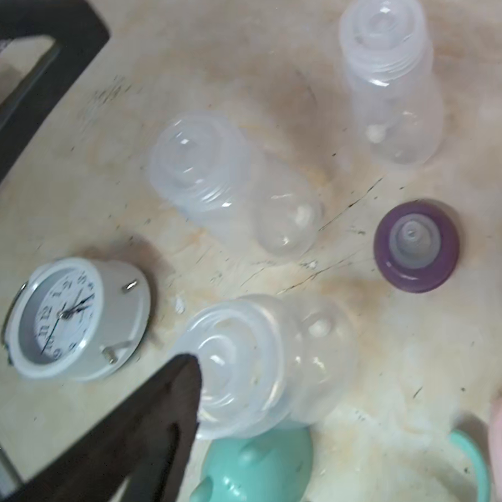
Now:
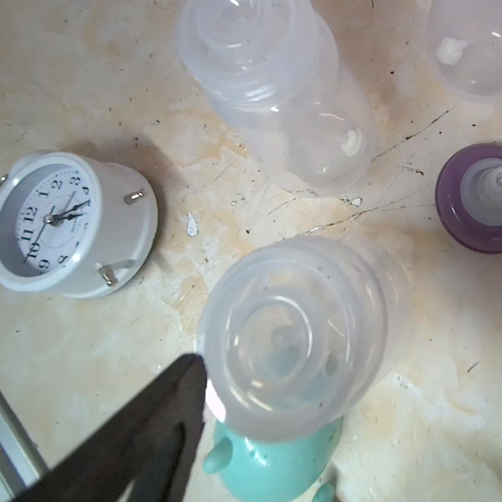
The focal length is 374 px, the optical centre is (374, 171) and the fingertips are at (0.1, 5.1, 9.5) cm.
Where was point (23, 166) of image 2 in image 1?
[40, 273]
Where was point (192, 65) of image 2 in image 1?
[158, 186]
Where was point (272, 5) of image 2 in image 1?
[210, 140]
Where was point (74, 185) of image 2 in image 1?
[81, 283]
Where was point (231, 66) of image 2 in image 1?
[187, 183]
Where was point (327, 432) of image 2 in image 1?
[293, 461]
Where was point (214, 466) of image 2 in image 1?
[198, 501]
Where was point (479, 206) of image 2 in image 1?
[403, 254]
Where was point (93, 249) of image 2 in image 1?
[97, 334]
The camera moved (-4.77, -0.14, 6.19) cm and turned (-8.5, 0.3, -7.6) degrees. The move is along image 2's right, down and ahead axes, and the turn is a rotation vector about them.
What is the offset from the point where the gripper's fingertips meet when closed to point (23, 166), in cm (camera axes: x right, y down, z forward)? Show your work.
In image 1: (40, 273)
Lens distortion: small
With the camera's turn undone = (40, 273) rotated by (8.5, -0.3, 7.6) degrees = (36, 172)
Disparity in x = 36 − 23 = 13 px
Pixels from centre = 36 − 374 = -338 px
Depth = (focal length × move right − pixels from centre × move ahead) / disparity = (374 × (-4.77) − (-338) × 6.19) / 13 = (-1783.98 − (-2092.22)) / 13 = 308.24 / 13 = 23.7 cm
Right of the camera ≈ -22.4 cm
Down from the camera ≈ -0.3 cm
From the fingertips = (right, down, depth) − fingertips = (-22.4, -0.3, 23.7) − (0.1, 5.1, 9.5) = (-22.5, -5.4, 14.2) cm
Would closing now pinch that exact spot? no
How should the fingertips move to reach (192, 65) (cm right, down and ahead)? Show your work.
In image 1: (158, 186)
Lens distortion: small, but non-square pixels can throw off triangulation
Estimated depth ≈ 13.4 cm
Right of the camera ≈ -6.5 cm
Down from the camera ≈ -3.6 cm
From the fingertips = (right, down, depth) − fingertips = (-6.5, -3.6, 13.4) − (0.1, 5.1, 9.5) = (-6.6, -8.7, 3.9) cm
Would closing now pinch that exact spot? no
